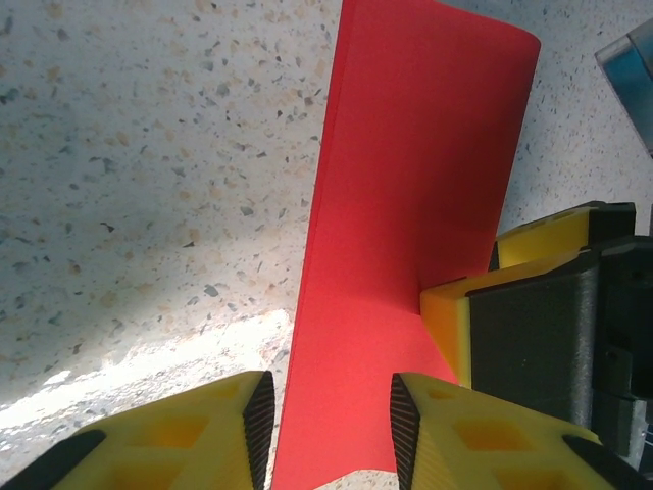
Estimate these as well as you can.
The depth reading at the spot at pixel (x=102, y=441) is 61mm.
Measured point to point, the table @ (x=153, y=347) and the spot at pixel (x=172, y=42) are 82mm apart.
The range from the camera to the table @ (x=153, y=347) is 113mm.
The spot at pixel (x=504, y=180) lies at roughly 175mm from the camera.
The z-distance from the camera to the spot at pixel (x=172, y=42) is 100mm.
